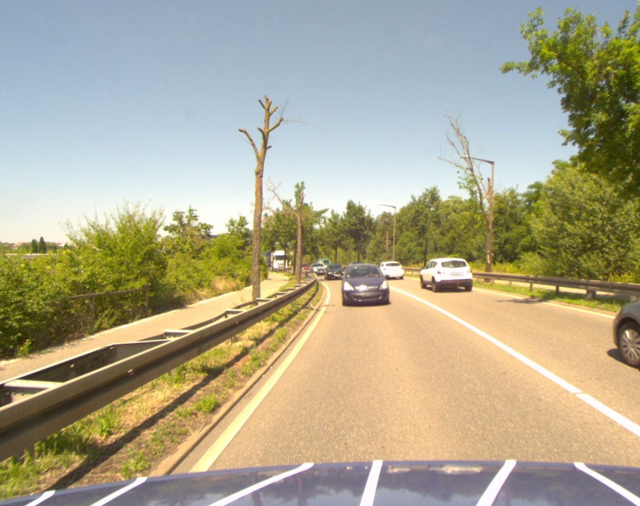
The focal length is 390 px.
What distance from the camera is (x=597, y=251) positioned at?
773 inches

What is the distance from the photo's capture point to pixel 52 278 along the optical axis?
800 cm

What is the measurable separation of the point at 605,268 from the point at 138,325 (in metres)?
20.1

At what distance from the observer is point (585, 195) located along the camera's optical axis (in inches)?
779

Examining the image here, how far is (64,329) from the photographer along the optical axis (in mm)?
7783

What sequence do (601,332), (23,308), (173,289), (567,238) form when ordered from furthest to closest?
(567,238), (173,289), (601,332), (23,308)

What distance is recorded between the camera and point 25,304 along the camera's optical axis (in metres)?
6.65

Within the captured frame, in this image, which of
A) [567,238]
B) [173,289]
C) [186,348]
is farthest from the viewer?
[567,238]

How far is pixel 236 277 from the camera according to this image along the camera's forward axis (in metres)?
20.7

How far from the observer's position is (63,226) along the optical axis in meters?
10.4

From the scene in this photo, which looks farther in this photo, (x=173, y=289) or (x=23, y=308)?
(x=173, y=289)

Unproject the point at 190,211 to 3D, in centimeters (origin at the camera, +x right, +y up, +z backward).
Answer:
(-1145, 379, -3863)

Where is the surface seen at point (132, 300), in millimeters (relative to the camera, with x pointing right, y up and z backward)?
(-4494, -1197, -10541)

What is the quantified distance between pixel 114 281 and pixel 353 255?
69.9 meters

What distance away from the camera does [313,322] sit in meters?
11.0

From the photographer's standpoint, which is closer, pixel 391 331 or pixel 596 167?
pixel 391 331

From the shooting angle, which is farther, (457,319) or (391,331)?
(457,319)

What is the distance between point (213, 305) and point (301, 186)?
30.2 m

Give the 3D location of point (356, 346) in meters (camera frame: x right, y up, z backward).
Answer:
(0.78, -1.81, -7.51)

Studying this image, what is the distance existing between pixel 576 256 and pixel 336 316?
16222 millimetres

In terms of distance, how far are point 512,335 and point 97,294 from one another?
874 cm

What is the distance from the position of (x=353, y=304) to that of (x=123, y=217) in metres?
6.98

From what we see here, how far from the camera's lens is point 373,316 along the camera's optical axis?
38.4 ft
